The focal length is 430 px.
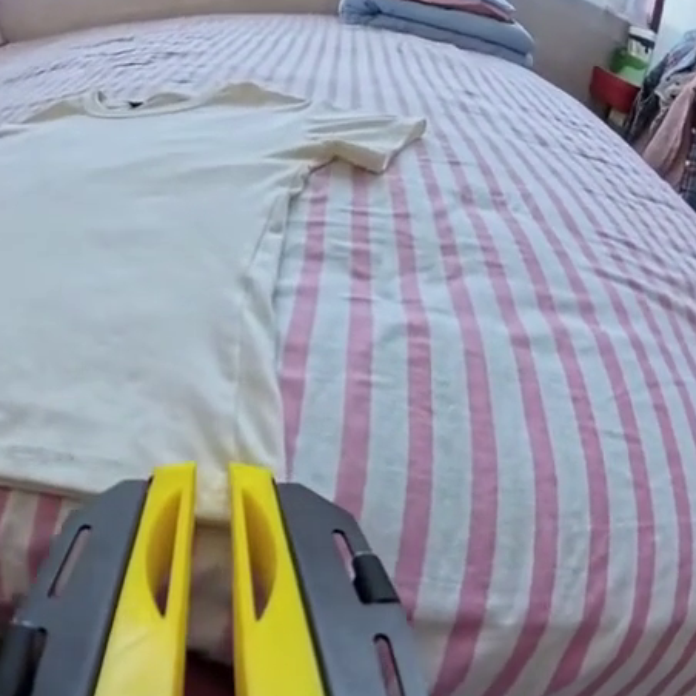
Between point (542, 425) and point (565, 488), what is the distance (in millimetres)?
48

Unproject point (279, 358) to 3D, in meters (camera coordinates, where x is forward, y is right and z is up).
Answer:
(0.300, -0.047, -0.006)

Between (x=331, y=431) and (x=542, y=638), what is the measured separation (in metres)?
0.187

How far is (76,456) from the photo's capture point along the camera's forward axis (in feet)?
0.715

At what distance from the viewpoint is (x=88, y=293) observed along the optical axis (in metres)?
0.325

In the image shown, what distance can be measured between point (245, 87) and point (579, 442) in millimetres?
750

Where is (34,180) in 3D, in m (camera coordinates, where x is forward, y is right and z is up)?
(0.480, -0.397, 0.260)

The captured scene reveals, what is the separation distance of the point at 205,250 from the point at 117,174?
0.233 m

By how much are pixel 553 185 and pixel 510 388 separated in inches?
17.64

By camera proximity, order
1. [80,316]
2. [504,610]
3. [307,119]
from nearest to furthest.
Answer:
[504,610] → [80,316] → [307,119]

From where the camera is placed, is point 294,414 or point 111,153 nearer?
point 294,414

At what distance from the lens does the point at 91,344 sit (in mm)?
284

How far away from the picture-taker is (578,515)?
26.1 cm

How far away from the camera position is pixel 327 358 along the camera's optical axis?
0.305 m

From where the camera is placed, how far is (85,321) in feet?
0.989

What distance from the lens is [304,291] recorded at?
1.198 feet

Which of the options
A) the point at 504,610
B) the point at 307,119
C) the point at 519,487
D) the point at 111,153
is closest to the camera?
the point at 504,610

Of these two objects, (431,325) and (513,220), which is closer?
(431,325)

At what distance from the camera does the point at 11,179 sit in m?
0.488

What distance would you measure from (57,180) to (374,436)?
522 millimetres

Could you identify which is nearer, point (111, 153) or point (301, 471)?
point (301, 471)

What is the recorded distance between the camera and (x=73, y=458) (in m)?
0.216

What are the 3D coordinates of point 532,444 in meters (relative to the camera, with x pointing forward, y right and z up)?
(0.290, 0.129, -0.058)
